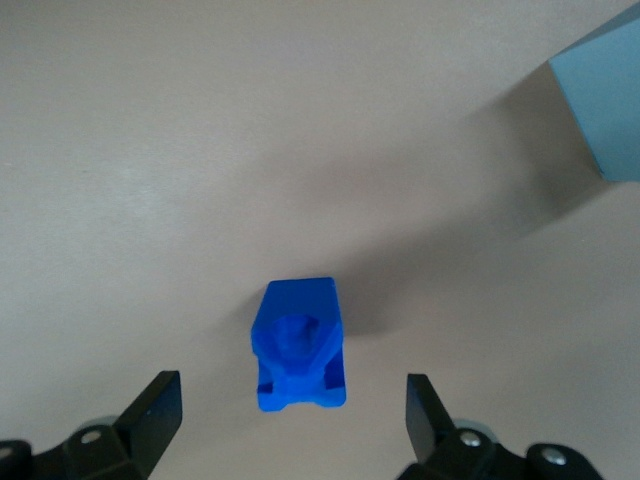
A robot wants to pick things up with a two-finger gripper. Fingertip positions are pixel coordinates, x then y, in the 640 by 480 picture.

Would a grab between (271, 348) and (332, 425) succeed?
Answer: No

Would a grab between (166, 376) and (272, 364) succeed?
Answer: No

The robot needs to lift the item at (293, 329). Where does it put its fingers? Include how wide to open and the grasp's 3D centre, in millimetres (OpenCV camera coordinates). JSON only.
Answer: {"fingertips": [[236, 356], [362, 351]], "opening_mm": 67, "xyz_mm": [-13, 60, 205]}

